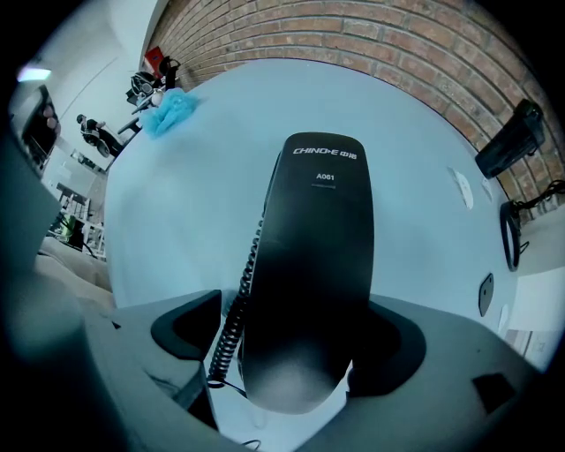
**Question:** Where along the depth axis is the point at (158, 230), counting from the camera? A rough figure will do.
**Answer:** Roughly 14 cm

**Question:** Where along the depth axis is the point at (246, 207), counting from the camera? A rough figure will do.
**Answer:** Roughly 13 cm

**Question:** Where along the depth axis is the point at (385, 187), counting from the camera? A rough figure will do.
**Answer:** Roughly 12 cm

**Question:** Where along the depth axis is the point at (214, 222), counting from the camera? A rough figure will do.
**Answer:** Roughly 13 cm

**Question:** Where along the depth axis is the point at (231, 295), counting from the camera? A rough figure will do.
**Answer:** Roughly 11 cm

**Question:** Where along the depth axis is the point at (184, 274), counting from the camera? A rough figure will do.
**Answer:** Roughly 12 cm

